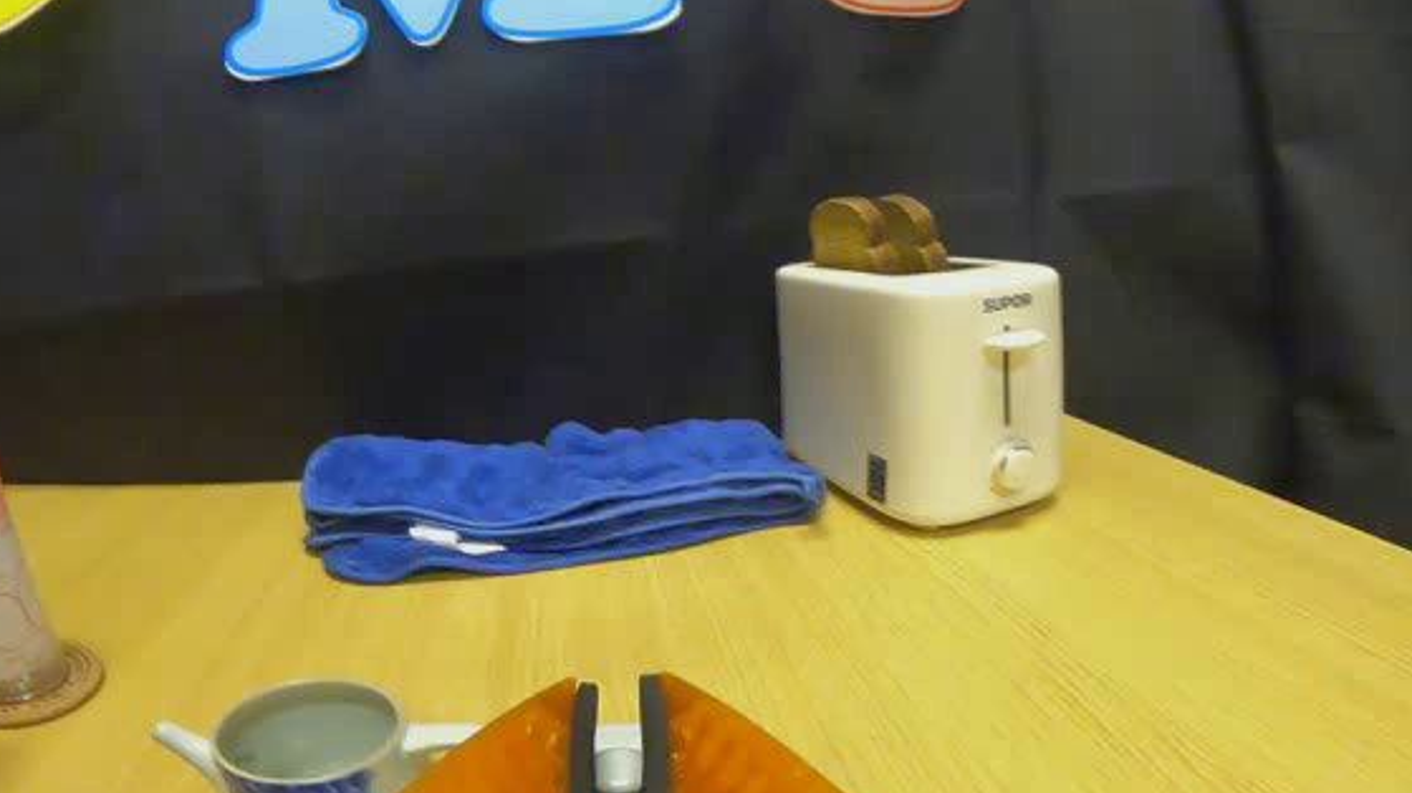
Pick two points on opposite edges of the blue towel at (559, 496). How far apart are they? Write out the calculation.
Physical size ≈ 33.0 cm
Edge pixels: (305, 513), (822, 480)
Apparent size = sqrt((822 - 305)^2 + (513 - 480)^2) = 518 px
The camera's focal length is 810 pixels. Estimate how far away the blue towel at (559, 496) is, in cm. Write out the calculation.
Distance = focal length * physical size / apparent size = 810 * 33.0 / 518 = 51.6 cm
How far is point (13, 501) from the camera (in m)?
0.595
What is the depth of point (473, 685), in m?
0.323
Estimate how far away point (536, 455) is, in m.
0.577
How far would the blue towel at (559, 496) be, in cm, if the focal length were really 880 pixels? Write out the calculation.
Distance = focal length * physical size / apparent size = 880 * 33.0 / 518 = 56.1 cm
